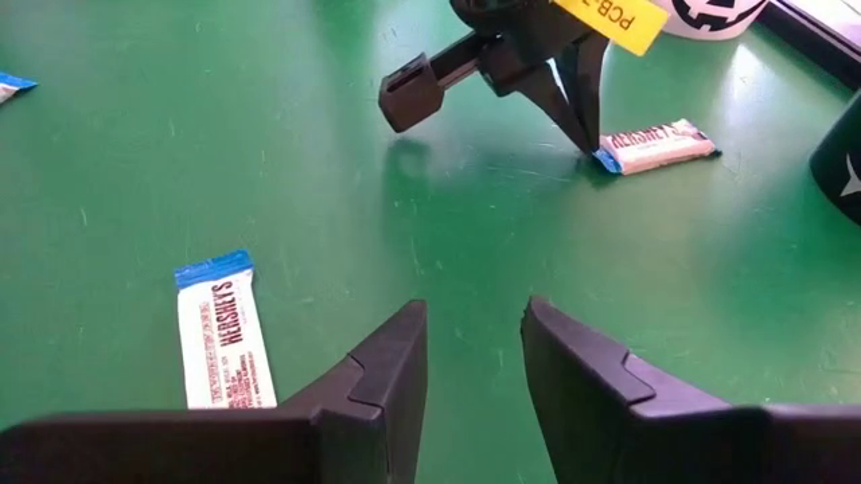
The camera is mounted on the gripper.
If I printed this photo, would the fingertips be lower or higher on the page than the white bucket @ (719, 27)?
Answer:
The fingertips are lower in the photo.
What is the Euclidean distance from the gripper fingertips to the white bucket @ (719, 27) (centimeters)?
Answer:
The gap is 39 cm.
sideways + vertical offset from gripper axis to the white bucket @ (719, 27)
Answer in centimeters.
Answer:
It's 22 cm to the right and 10 cm up in the gripper's frame.
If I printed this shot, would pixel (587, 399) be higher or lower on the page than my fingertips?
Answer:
Pixel (587, 399) is lower in the shot.
